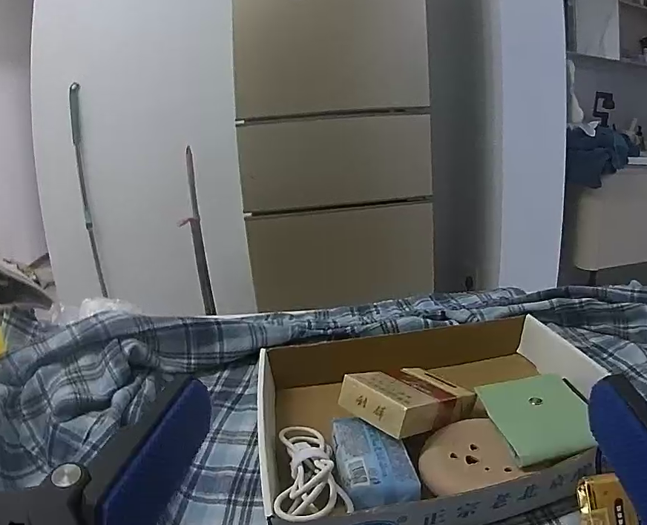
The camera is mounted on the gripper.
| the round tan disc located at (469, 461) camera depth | 259 millimetres. |
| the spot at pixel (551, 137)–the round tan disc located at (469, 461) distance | 1316 millimetres. |
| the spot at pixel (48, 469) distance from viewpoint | 274 millimetres. |
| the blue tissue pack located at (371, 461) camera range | 251 millimetres. |
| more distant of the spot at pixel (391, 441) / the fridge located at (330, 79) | The fridge located at (330, 79). |
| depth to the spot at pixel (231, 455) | 307 millimetres. |
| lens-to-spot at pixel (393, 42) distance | 1107 millimetres. |
